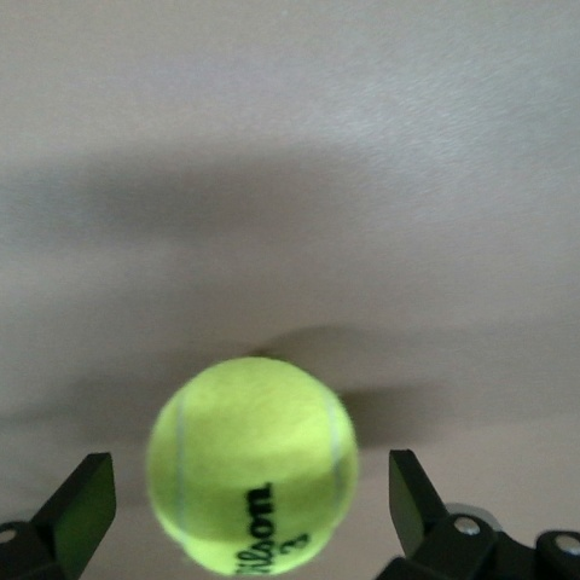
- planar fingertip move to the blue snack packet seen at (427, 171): Blue snack packet not visible
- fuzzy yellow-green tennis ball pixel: (254, 460)
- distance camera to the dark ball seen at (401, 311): No dark ball in this image
